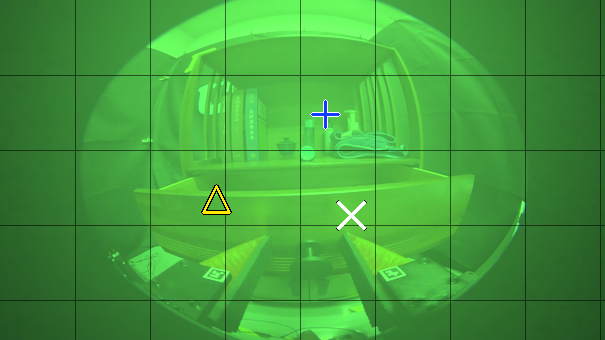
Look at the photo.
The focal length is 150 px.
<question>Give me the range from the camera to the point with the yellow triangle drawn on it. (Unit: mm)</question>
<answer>About 131 mm</answer>
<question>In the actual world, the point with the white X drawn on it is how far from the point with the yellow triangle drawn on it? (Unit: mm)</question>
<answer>About 131 mm</answer>
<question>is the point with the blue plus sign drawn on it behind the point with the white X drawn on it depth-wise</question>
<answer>Yep</answer>
